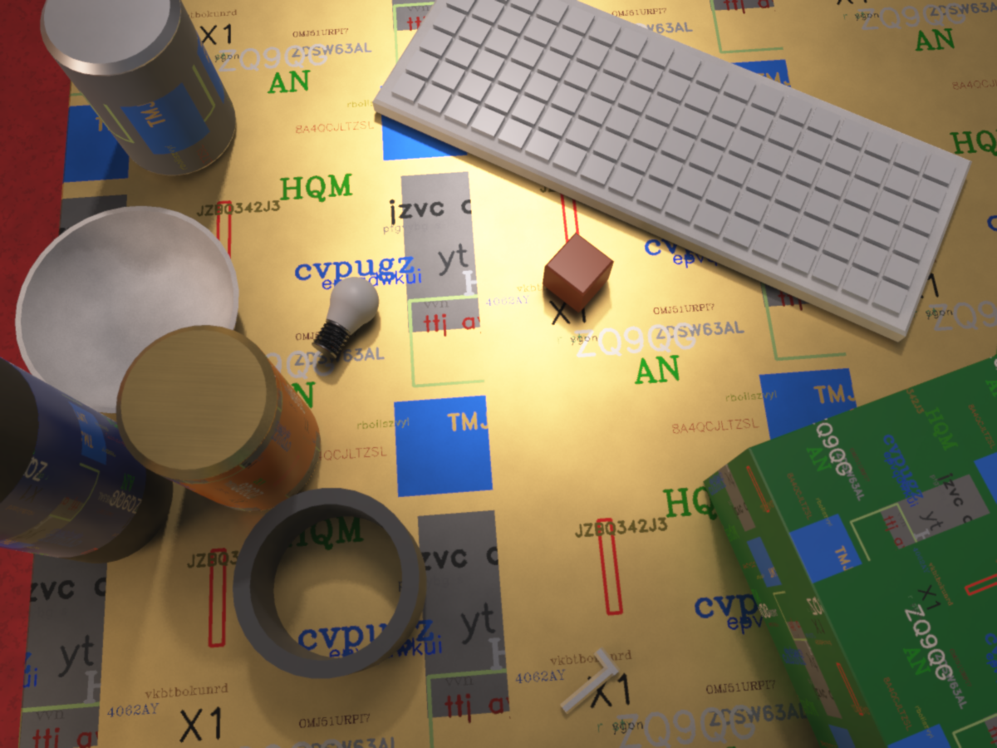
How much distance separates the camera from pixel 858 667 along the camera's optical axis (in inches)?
14.68

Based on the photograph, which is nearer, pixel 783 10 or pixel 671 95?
pixel 671 95

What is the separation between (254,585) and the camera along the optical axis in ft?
1.429

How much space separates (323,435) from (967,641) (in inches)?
13.42

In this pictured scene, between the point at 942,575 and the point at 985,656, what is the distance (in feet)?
0.121

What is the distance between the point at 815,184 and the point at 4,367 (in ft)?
1.480

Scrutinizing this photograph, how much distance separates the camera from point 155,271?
524mm

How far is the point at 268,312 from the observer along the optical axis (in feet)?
1.708

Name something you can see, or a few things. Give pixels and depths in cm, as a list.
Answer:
- keyboard (685, 149): 53.5 cm

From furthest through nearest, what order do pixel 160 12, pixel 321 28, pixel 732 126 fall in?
pixel 321 28 → pixel 732 126 → pixel 160 12

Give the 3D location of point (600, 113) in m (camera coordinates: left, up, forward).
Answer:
(-0.064, 0.165, 0.542)

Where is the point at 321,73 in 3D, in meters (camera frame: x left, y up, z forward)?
(0.117, 0.200, 0.570)

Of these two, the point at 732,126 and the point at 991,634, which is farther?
the point at 732,126

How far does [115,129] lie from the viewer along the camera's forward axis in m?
0.501

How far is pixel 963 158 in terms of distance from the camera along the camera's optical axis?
1.762ft

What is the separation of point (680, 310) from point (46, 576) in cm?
39.5

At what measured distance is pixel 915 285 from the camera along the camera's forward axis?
511mm

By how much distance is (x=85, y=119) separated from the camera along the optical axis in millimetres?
560
